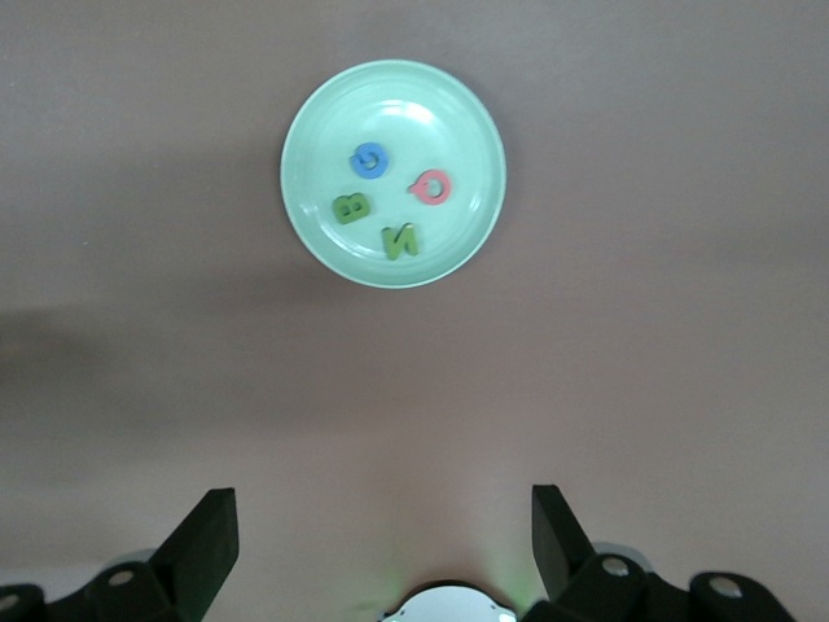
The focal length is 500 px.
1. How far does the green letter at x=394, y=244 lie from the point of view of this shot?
Estimated at 48.1 centimetres.
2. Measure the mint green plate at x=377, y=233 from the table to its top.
It's 2.2 centimetres tall.
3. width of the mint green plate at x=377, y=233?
My estimate is 19.7 centimetres.
